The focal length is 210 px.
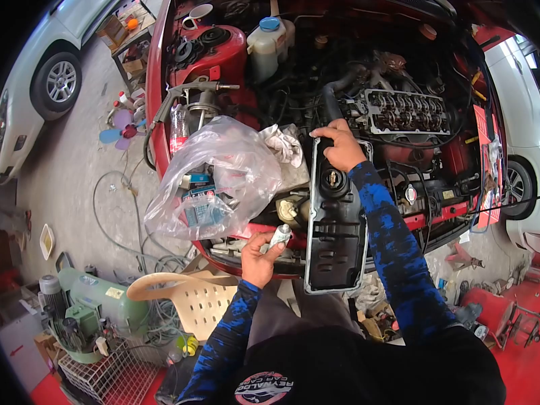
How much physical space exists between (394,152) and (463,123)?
1.496ft

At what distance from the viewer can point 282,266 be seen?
555 mm

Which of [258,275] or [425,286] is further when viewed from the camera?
[258,275]

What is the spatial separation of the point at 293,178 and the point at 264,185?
0.320ft

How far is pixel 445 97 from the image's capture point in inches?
21.44

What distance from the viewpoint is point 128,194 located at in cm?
125.9

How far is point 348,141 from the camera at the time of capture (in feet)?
1.229

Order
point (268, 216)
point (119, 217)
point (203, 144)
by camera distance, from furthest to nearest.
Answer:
point (119, 217)
point (268, 216)
point (203, 144)

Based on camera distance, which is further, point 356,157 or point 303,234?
point 303,234

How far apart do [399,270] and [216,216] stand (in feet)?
1.269

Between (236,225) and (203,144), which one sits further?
(236,225)

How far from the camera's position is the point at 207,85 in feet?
1.488

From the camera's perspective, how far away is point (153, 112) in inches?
20.36

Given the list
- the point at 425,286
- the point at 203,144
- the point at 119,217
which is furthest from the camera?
the point at 119,217

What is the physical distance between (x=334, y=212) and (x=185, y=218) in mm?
384

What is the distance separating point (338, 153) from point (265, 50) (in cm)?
42.6

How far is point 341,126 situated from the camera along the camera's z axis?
1.362ft

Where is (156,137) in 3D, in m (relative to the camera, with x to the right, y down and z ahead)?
(-0.315, -0.182, 0.489)

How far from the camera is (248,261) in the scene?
40.9cm

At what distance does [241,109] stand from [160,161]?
0.341 meters

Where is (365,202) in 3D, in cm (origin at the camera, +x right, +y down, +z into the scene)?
(18.4, -0.2, 37.1)

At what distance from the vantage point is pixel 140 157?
133.3 cm

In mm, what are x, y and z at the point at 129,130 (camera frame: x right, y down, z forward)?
(-659, -342, 762)
